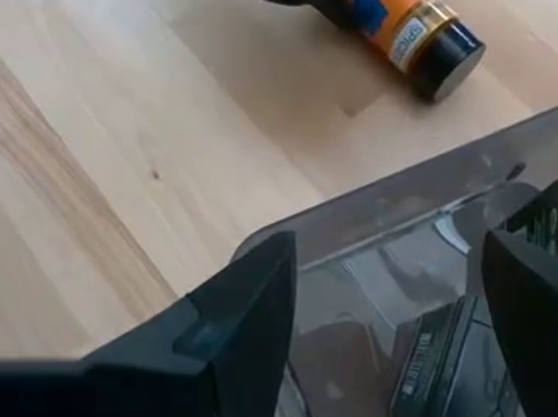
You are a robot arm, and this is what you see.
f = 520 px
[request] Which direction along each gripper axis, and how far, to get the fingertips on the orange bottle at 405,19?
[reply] Right 20 millimeters, up 27 millimeters, forward 208 millimeters
